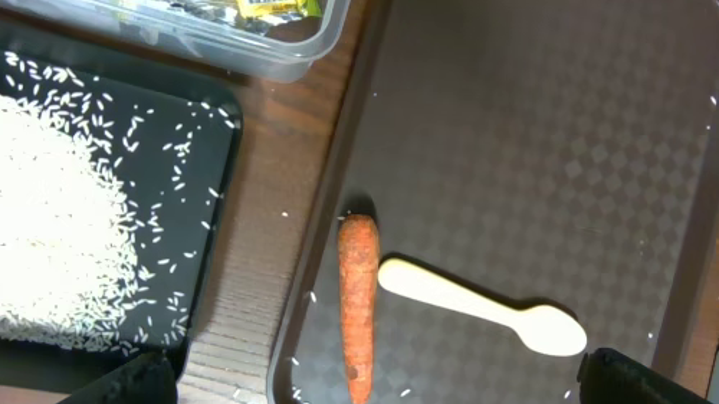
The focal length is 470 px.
<question>depth of the surface at x=212, y=329</question>
<answer>30.5 cm.</answer>
<question>depth of the surface at x=478, y=246</question>
<answer>32.9 cm.</answer>
<question>depth of the surface at x=472, y=227</question>
<answer>32.9 cm.</answer>
<question>depth of the surface at x=393, y=186</question>
<answer>32.0 cm.</answer>
